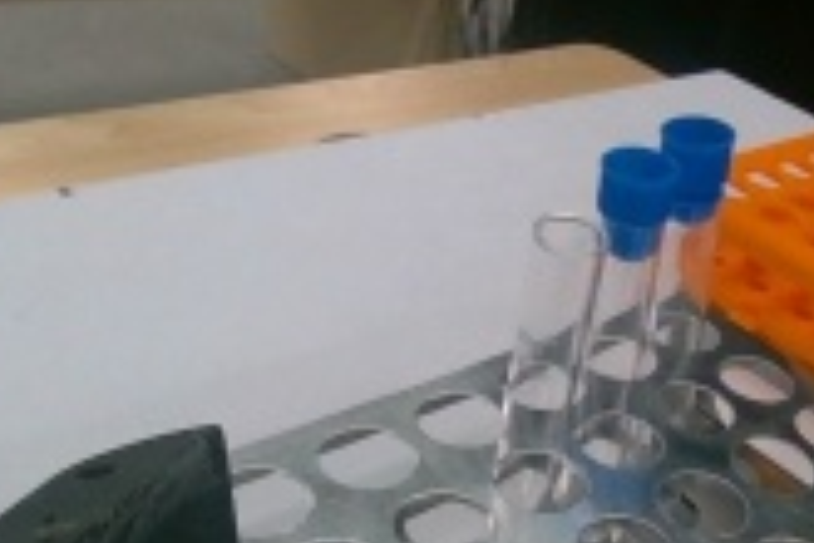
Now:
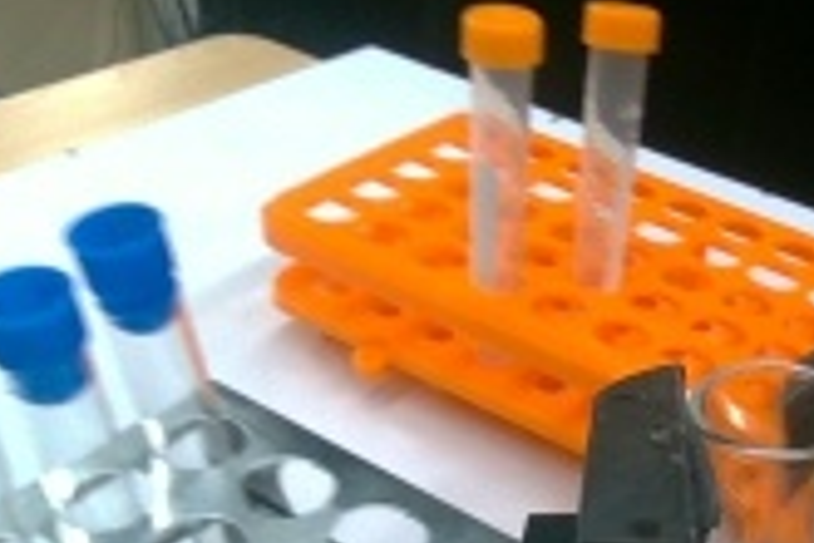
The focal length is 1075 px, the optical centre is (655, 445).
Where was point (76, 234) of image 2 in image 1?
[668, 129]
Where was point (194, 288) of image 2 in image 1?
hidden
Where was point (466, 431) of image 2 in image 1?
hidden
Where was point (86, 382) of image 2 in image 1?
[654, 252]
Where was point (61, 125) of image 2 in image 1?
[455, 96]
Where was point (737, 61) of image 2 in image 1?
out of view
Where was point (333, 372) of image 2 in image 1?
hidden
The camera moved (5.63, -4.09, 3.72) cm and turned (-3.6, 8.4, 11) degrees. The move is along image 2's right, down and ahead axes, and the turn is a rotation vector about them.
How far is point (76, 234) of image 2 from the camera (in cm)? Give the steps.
In image 1: (668, 129)
Lens distortion: small
With the camera's turn undone = (668, 129) rotated by (3.6, -8.4, -11) degrees = (439, 69)
Shift in x = 439 - 76 = 363 px
Pixels from centre = 439 - 655 = -216 px
Depth = (focal length * move right - pixels from centre * move ahead) / shift = (1075 * 5.63 - (-216) * 3.72) / 363 = (6052.25 - (-803.52)) / 363 = 6855.77 / 363 = 18.9 cm
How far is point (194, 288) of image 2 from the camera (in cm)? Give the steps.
In image 1: hidden, so can't triangulate
Depth ~ 39.5 cm
